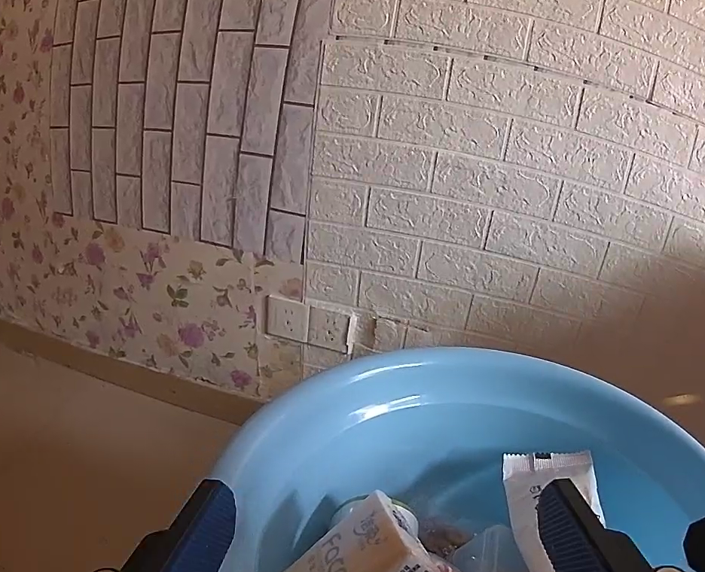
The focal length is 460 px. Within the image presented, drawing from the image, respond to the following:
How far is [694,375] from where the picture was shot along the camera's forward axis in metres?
0.696

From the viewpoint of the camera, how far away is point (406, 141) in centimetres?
70.0

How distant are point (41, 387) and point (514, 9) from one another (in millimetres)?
1423

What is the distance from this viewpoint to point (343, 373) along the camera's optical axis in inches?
8.73

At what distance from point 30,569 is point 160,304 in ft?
2.205

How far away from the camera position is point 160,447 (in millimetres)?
1004

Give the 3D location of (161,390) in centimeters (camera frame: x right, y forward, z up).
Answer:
(-49.0, 109.0, -25.2)

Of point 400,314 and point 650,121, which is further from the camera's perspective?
point 400,314

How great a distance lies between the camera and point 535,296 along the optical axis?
2.431 ft

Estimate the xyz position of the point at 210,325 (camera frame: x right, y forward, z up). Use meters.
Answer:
(-0.305, 0.962, -0.078)

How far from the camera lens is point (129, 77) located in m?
0.768

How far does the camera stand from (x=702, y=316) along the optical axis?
25.72 inches

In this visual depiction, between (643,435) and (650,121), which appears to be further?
(650,121)

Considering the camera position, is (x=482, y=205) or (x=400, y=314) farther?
(x=400, y=314)

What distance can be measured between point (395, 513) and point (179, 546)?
0.338 ft

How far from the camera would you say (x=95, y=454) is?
3.149ft

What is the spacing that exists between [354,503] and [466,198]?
586mm

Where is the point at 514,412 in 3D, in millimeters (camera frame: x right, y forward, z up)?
(92, 245, -70)

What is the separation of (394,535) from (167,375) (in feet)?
3.437

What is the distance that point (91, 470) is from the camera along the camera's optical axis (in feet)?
3.018

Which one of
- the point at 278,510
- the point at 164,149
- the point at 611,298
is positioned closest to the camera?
the point at 278,510

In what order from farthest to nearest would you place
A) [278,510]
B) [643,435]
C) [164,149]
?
[164,149], [643,435], [278,510]

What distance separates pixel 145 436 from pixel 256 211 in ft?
2.079
